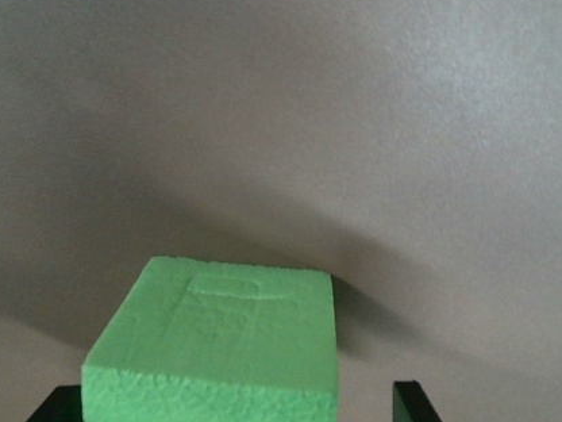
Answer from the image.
As far as I can tell, the point at x=215, y=342 is 13.1 cm from the camera.
Between the point at x=133, y=272 and the point at x=408, y=102, the one closer to the camera is the point at x=408, y=102.
The camera is separated from the point at x=350, y=250 by 16.9 cm.
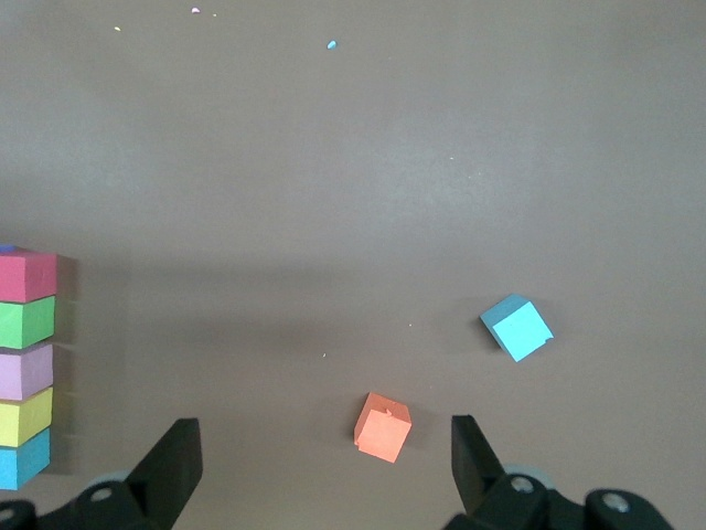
As far as I can tell, the point at x=623, y=493 is 9.9 cm from the camera.
The camera is separated from the point at x=129, y=241 by 60.3 cm.
